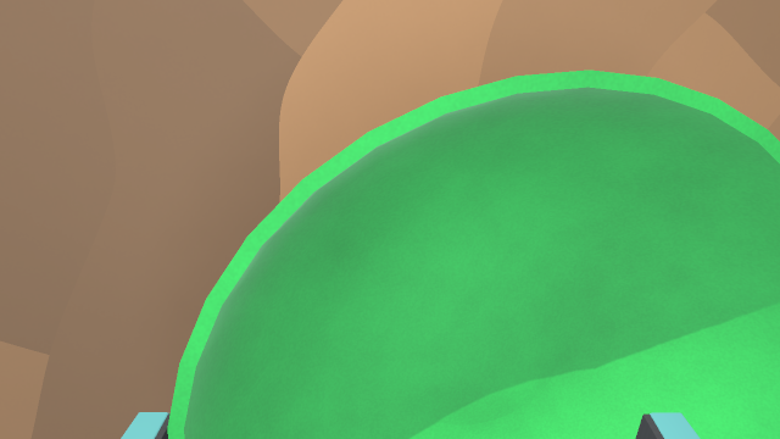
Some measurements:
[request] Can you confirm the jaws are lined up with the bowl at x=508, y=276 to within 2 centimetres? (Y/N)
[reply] N
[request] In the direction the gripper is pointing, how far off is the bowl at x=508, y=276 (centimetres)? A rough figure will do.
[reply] 5 centimetres
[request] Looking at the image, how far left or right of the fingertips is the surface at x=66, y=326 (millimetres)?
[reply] left: 95 millimetres
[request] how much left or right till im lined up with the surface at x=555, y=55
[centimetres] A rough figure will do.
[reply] right: 4 centimetres
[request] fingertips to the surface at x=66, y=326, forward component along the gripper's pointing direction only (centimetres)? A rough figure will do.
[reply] 3 centimetres
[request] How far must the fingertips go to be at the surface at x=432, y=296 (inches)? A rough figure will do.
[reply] 2 inches
